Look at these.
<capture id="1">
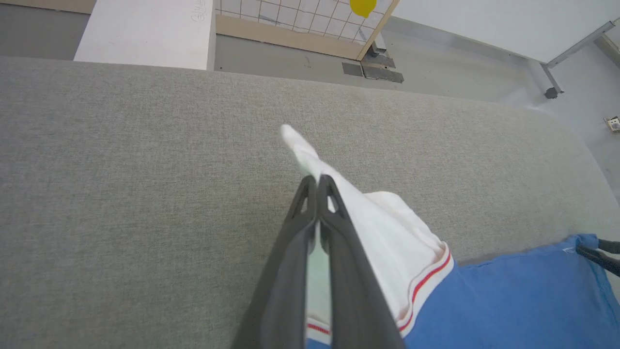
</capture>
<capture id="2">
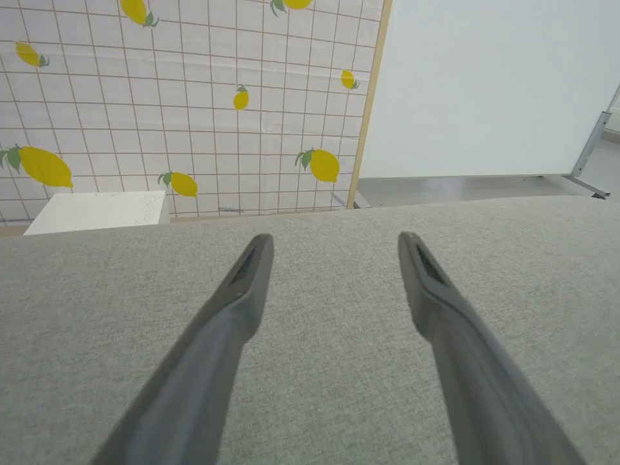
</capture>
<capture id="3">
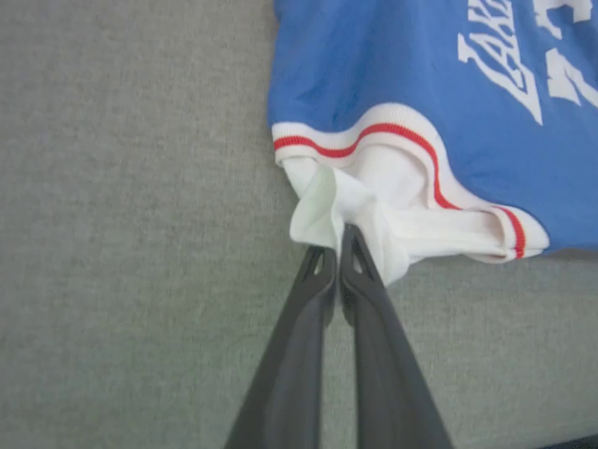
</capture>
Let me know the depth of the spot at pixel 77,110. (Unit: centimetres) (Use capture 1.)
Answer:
That's 16.1 centimeters.
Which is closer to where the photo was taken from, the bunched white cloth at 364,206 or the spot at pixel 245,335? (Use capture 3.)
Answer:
The bunched white cloth at 364,206.
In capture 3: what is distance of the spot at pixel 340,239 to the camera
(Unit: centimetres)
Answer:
That's 9.2 centimeters.
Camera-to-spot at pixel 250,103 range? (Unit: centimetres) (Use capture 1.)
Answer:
Maybe 20.9 centimeters.
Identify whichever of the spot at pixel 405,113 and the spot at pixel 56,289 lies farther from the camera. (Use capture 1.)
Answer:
That would be the spot at pixel 405,113.
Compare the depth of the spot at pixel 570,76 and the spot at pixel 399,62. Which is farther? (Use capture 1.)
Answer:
The spot at pixel 570,76 is deeper.
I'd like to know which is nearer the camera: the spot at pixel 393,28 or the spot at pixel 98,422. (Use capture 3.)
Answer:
Should be the spot at pixel 98,422.
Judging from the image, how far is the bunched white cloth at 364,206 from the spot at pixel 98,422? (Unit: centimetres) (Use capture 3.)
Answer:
Estimated: 12.9 centimeters.
